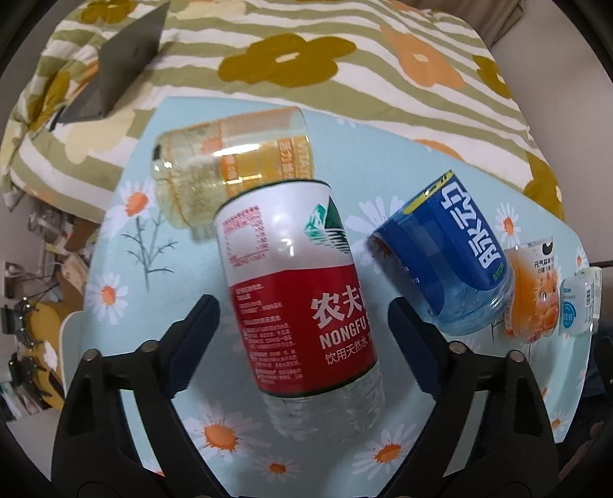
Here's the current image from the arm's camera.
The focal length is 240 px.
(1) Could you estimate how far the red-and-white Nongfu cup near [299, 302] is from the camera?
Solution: ~8.6 centimetres.
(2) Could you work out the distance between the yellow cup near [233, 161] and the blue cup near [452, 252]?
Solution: ~11.4 centimetres.
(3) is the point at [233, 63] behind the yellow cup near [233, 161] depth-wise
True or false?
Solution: True.
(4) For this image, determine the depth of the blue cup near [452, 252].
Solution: ~10.2 centimetres.
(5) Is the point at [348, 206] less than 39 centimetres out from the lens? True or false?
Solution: True.
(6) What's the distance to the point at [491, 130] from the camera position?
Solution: ~39.0 centimetres.
